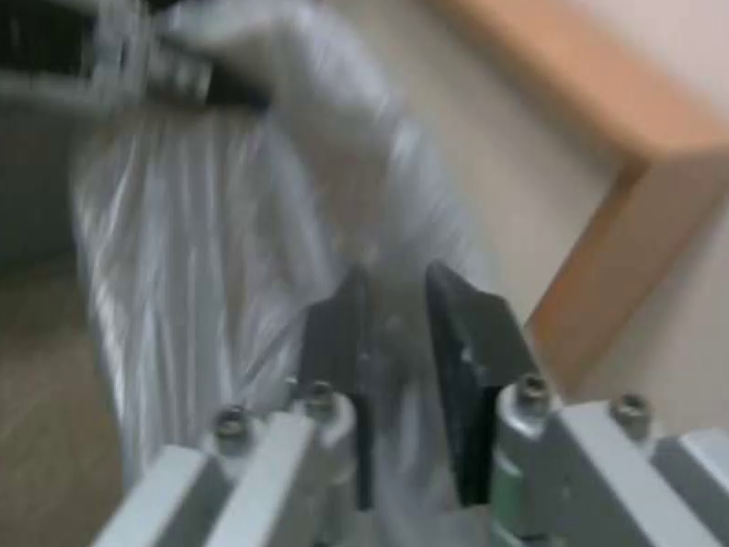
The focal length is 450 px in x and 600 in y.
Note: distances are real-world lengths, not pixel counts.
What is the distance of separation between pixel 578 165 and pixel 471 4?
13.9cm

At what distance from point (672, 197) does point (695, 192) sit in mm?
67

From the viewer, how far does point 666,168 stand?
0.330 m

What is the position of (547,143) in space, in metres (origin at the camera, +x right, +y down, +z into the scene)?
(0.142, -0.075, 0.350)

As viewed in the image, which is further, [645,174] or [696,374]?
[696,374]

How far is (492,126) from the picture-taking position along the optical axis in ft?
1.265

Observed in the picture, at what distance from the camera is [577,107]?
1.046 ft

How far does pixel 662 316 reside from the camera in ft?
1.912

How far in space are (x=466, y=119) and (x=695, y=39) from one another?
340 millimetres

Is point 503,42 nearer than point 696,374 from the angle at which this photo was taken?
Yes

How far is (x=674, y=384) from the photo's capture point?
1.906 feet

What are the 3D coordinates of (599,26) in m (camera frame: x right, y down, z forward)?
(0.313, -0.247, 0.600)

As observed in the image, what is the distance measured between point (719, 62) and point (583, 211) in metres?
0.335

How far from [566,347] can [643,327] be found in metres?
0.215

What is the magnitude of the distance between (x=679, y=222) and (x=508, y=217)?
21.3 cm

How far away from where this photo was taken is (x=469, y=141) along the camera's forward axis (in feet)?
1.328

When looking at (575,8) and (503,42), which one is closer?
(503,42)

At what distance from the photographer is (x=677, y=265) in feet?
1.846

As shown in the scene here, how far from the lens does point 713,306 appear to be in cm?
54.0

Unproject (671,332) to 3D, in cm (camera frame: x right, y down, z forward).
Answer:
(39.7, 5.7, 57.6)

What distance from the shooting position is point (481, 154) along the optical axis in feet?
1.301
